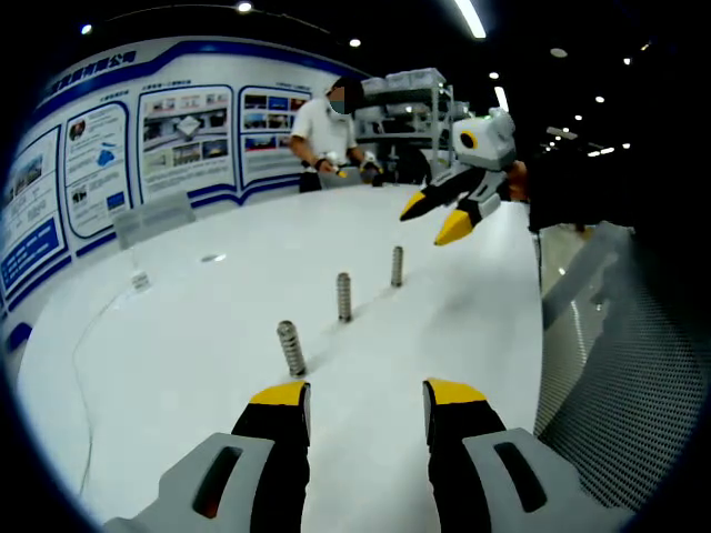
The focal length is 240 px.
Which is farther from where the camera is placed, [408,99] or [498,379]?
[408,99]

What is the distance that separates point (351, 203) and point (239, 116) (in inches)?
70.43

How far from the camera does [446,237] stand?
0.240 metres

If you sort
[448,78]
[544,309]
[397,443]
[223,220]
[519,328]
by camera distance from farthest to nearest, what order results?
[448,78]
[223,220]
[544,309]
[519,328]
[397,443]

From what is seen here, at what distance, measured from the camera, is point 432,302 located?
0.994 feet

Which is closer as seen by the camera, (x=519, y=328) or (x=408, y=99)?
(x=519, y=328)

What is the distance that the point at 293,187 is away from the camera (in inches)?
96.43

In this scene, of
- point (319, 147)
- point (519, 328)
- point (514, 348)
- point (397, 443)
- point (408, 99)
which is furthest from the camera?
point (408, 99)

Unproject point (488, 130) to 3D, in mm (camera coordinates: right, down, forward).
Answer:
(148, -166, 209)

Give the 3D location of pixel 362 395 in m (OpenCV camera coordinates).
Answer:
(0.001, 0.103, 0.179)

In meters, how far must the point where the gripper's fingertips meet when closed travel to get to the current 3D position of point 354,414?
0.071

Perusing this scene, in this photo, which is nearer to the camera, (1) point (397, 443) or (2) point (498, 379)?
(1) point (397, 443)

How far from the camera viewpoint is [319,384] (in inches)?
7.42

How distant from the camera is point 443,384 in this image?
0.096 meters

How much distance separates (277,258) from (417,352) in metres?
0.326

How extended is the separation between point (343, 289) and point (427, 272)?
0.186m

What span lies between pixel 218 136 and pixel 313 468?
2364mm

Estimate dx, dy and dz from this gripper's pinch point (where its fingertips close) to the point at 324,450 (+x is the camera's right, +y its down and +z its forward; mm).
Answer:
(-30, 69, 17)

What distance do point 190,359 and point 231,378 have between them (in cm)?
6.5

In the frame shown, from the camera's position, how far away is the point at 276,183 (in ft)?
7.442

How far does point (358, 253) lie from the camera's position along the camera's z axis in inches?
17.68

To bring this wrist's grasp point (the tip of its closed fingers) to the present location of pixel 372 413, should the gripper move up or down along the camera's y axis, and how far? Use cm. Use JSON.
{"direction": "down", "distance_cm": 5.3}

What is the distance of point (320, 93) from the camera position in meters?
2.234

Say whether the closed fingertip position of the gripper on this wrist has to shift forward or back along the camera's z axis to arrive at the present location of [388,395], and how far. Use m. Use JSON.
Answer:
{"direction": "forward", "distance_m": 0.063}

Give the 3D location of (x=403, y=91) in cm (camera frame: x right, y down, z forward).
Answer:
(45.8, -196.9, 197.6)

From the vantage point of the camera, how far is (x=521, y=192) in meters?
0.258

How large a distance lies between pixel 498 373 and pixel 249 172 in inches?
96.25
